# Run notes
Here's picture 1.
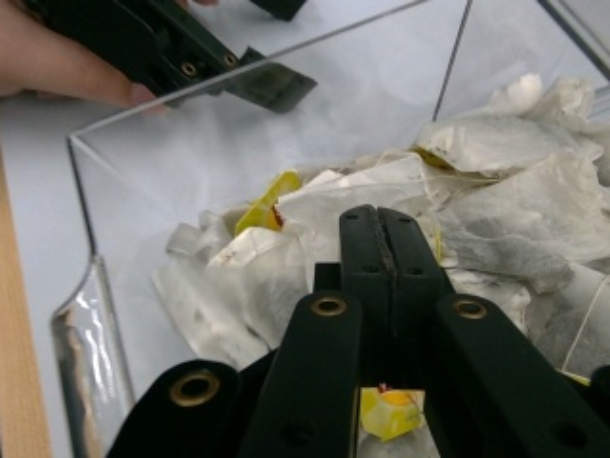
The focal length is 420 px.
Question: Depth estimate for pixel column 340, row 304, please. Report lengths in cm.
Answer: 7.3 centimetres

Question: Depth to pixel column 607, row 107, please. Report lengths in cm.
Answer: 19.8 centimetres

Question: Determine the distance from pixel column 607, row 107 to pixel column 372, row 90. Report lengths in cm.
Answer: 12.1 centimetres

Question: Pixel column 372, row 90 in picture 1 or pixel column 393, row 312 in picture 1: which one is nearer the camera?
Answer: pixel column 393, row 312 in picture 1

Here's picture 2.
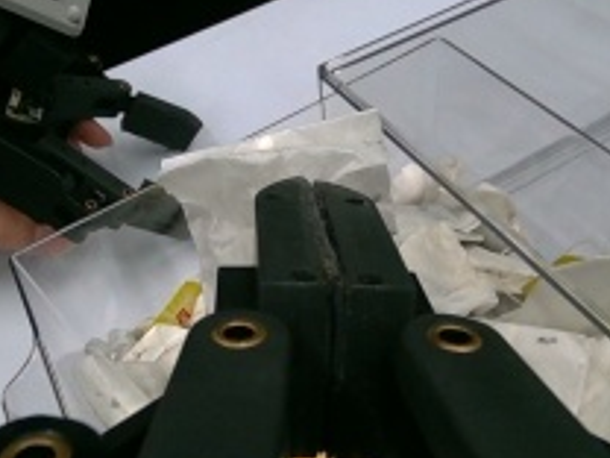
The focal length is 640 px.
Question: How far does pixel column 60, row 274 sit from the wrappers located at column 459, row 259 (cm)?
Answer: 13.1 centimetres

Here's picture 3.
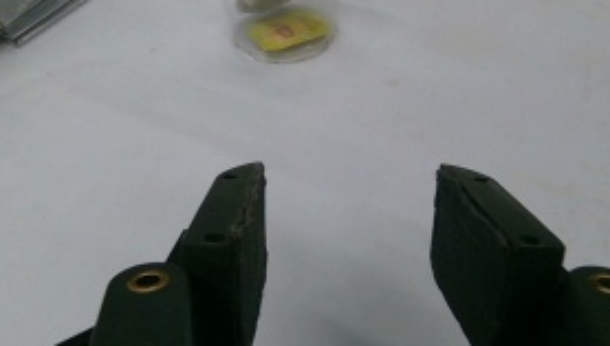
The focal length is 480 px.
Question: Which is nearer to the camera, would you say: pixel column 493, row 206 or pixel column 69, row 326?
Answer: pixel column 493, row 206

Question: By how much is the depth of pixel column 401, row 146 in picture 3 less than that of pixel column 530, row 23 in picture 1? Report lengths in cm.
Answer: 5.4 centimetres

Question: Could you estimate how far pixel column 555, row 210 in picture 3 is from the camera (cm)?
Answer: 15.2 centimetres

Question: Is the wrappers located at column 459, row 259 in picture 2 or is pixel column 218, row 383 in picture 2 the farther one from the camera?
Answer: the wrappers located at column 459, row 259 in picture 2

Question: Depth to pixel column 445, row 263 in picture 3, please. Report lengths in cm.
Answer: 9.5 centimetres

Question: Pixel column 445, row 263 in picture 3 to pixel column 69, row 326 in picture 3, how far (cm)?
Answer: 10.7 centimetres

